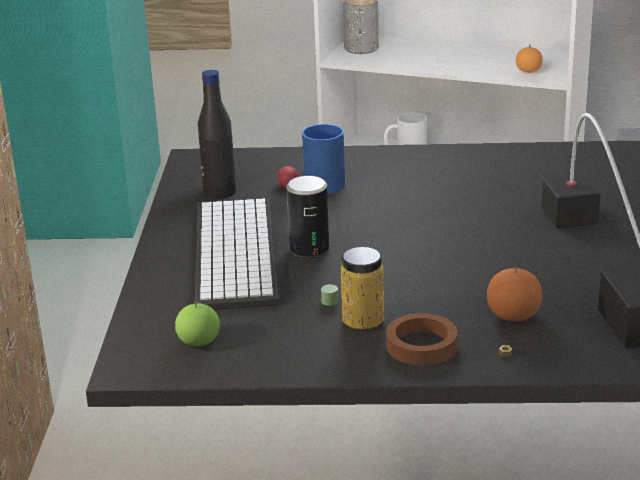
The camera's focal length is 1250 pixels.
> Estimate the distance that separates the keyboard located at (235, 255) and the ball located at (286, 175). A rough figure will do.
0.3 m
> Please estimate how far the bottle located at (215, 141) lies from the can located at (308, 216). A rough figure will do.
0.3 m
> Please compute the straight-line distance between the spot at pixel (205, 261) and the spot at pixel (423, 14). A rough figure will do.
1.4 m
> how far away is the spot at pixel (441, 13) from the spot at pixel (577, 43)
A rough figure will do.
0.4 m
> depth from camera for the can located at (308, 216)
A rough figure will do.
2.0 m
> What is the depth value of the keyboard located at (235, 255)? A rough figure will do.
2.0 m
